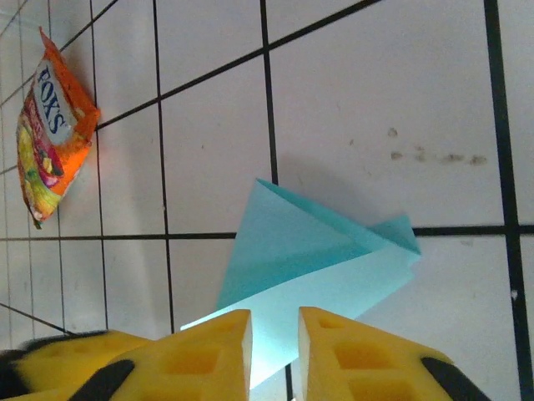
Answer farther or closer: relative to the camera, which way must the snack packet located at <58, 117> move to reach the paper located at <301, 255>?
Closer
Does a move to the right take the gripper toward the paper located at <301, 255>? Answer yes or no.
Yes
Holding the camera still, in which sideways direction must the snack packet located at <58, 117> be moved to be centred in the image?
Right
Relative to the photo, should the paper located at <301, 255> be pushed down or up so it arrives at the snack packet located at <58, 117>?
Up
